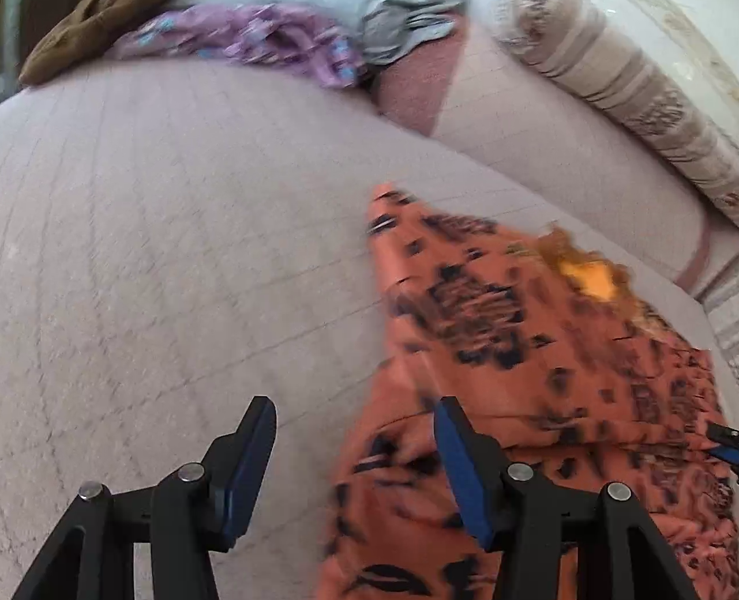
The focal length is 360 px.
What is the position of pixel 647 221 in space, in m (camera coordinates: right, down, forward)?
(0.551, -0.159, 0.531)

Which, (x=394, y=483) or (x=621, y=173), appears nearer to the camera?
(x=394, y=483)

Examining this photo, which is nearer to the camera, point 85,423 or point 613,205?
point 85,423

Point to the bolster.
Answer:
(630, 96)

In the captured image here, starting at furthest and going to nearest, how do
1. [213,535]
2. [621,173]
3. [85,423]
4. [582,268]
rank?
[621,173]
[582,268]
[85,423]
[213,535]

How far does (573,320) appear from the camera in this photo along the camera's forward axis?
23.6 centimetres

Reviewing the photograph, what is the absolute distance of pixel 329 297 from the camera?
7.80 inches

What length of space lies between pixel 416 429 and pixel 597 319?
0.695ft

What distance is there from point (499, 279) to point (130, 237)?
235mm

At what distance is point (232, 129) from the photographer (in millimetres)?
288

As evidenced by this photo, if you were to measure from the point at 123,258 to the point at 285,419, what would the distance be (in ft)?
0.416

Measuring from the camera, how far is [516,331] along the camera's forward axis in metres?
0.200

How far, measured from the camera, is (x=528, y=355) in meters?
0.191

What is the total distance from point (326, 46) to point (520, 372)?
1.386 feet

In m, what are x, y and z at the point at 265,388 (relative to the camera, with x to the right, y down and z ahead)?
(-0.046, 0.039, 0.149)

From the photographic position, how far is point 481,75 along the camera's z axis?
41.0 cm

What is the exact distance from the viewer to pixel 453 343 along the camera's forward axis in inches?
6.97

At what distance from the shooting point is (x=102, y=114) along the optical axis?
246mm

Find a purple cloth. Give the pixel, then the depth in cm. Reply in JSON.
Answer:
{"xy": [250, 41], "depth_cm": 33.9}
